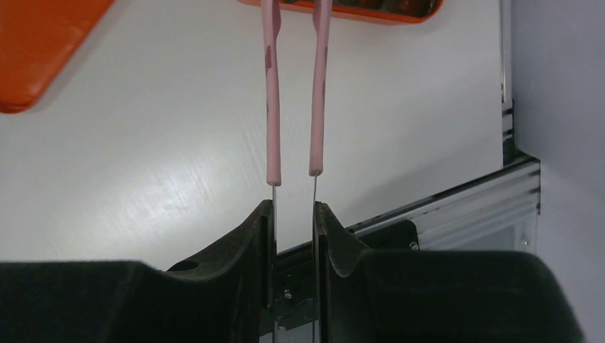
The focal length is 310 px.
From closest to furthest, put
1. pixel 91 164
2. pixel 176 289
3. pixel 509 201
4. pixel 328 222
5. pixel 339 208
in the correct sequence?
1. pixel 176 289
2. pixel 328 222
3. pixel 91 164
4. pixel 339 208
5. pixel 509 201

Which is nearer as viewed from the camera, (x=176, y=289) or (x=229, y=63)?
(x=176, y=289)

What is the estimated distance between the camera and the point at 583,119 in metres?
0.338

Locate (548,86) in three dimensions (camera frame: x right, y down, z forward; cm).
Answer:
(28.4, -9.8, 36.1)

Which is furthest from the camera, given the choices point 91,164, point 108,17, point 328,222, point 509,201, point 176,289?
point 509,201

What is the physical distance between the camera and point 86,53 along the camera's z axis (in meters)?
0.274

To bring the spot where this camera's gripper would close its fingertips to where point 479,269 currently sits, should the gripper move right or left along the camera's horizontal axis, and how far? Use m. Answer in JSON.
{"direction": "right", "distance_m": 0.024}

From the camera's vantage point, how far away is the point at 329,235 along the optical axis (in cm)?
9.7

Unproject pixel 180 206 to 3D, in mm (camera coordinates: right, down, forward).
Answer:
(-144, 41, 348)

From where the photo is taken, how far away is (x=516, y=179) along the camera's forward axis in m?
0.426

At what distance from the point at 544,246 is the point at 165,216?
1.770 feet

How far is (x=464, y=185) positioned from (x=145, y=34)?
1.347 ft

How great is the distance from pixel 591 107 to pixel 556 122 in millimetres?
45

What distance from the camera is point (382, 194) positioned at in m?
0.394

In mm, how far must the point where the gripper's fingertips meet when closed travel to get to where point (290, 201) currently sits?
225

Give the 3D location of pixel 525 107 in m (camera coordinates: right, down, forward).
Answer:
(0.284, -0.082, 0.401)

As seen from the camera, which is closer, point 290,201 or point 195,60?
point 195,60

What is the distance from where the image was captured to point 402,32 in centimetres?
32.0

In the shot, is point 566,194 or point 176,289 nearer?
point 176,289

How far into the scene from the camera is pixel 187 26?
0.281 meters

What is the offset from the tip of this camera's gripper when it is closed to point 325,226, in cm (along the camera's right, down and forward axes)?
(1.2, 0.0, -4.3)

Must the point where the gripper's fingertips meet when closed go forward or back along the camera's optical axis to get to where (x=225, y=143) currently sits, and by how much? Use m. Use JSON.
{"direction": "forward", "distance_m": 0.180}

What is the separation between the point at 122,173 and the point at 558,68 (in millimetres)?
488

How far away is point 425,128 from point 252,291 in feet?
1.083

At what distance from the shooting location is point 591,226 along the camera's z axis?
377mm

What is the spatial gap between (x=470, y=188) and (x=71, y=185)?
18.66 inches

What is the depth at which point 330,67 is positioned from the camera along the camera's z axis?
32.0 cm
